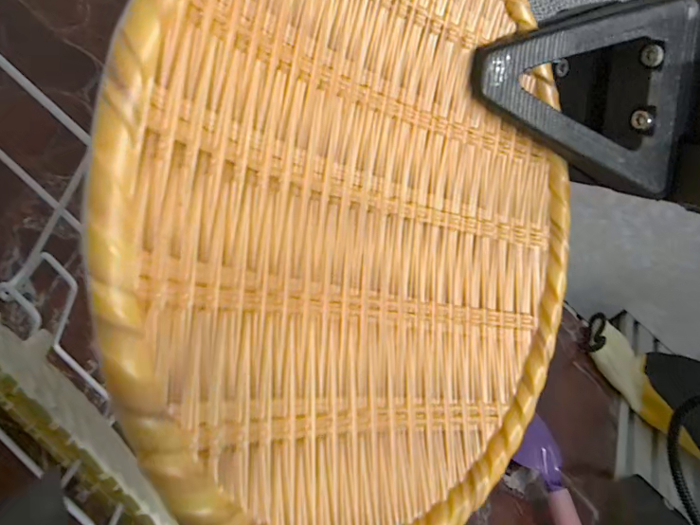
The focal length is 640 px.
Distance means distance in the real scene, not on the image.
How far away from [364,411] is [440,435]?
3.2 cm

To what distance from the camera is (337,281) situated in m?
0.177

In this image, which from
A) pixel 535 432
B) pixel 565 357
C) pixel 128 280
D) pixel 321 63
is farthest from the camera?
pixel 565 357

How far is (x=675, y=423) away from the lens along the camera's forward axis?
0.636 meters

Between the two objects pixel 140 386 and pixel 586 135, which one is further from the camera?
pixel 586 135

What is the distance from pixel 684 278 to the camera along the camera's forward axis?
74.7 centimetres

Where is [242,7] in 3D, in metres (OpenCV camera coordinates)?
(-0.025, -0.055, 0.139)

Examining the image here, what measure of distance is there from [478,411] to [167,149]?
131mm

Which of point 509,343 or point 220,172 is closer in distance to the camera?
point 220,172

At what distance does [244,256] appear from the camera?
0.150 m

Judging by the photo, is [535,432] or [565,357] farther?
[565,357]

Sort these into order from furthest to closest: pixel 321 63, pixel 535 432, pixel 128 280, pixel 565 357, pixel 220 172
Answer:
pixel 565 357 > pixel 535 432 > pixel 321 63 > pixel 220 172 > pixel 128 280

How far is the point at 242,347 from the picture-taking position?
151mm

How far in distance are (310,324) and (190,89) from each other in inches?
2.57

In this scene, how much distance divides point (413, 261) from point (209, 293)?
0.245 ft

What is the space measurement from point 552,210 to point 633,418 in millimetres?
525

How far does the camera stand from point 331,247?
0.175m

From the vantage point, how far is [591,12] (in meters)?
0.224

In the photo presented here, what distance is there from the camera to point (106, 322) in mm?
118

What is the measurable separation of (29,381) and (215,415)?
0.114 metres

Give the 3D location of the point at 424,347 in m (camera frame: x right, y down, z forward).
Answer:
(0.022, 0.023, 0.201)

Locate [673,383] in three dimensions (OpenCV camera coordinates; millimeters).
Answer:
(339, 113, 711)

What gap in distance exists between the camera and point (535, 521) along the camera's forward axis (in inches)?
21.43
